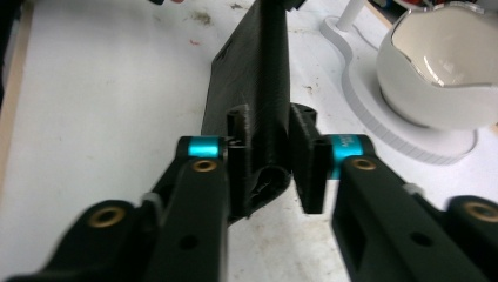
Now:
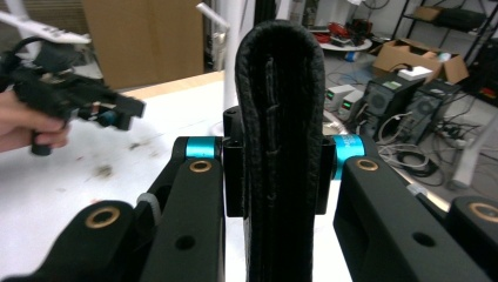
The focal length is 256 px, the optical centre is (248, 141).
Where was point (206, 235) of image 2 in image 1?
on the gripper
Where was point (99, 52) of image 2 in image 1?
out of view
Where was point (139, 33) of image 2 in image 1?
out of view
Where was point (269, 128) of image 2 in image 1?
moved
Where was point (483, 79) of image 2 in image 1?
out of view
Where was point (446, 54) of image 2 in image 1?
out of view
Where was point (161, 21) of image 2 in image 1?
out of view
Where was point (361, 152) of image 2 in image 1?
on the gripper
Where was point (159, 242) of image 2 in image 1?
on the gripper
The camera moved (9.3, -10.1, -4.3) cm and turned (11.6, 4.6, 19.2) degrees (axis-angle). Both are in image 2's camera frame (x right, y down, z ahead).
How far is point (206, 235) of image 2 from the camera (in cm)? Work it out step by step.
Match in image 1: it moves with the camera, so can't triangulate
Estimated depth ≈ 5.2 cm
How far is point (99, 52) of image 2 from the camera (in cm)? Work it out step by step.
Match in image 1: out of view, so can't triangulate
Estimated depth ≈ 166.4 cm
